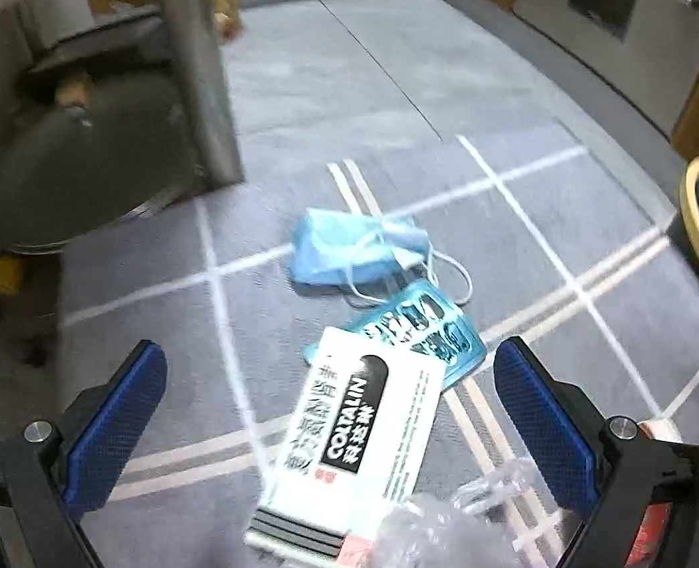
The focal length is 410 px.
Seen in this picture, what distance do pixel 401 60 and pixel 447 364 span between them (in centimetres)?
90.3

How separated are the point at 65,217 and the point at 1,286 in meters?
0.094

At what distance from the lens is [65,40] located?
562mm

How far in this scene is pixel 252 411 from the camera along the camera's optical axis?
0.229 m

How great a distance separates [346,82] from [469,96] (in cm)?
28.3

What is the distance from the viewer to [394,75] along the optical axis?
2.833 ft

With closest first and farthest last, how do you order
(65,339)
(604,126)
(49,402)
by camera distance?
(65,339) → (49,402) → (604,126)

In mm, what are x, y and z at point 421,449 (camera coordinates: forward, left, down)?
(198, -37, 86)

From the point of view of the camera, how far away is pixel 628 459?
0.060 meters

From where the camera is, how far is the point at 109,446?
0.074 m

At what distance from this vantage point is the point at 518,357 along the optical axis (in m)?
0.101

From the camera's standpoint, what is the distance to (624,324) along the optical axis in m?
0.262

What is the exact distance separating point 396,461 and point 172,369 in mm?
146

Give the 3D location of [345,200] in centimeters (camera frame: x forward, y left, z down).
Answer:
(32.2, 0.3, -6.7)

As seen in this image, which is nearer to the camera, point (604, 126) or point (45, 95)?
point (45, 95)

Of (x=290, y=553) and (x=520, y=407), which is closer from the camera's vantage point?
(x=520, y=407)

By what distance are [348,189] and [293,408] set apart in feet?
0.593

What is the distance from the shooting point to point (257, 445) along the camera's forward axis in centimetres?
21.8

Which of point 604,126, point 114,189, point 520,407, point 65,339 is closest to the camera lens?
point 520,407

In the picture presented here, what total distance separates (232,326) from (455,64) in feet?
3.093

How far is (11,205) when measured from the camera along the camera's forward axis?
317 mm

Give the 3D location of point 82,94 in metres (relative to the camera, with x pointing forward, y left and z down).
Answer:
(0.319, 0.272, -0.185)

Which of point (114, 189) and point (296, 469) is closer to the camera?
point (296, 469)
